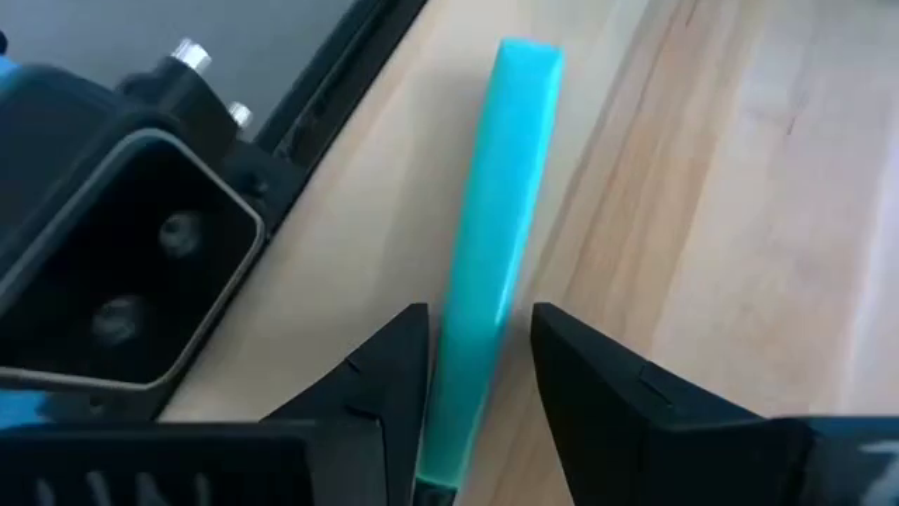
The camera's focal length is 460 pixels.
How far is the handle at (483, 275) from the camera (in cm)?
10.1
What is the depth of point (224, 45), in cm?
14.1
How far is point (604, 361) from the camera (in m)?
0.08
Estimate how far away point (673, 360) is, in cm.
11.2
